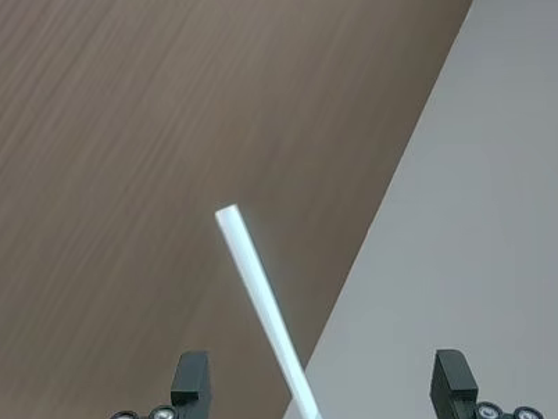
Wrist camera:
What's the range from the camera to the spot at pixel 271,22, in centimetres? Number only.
50.2
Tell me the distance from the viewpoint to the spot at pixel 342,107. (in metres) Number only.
0.620
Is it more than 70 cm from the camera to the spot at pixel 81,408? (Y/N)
N.
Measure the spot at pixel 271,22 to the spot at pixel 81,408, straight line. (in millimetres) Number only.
368
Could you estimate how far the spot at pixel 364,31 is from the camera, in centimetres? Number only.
61.6
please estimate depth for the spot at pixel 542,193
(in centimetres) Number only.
56.8
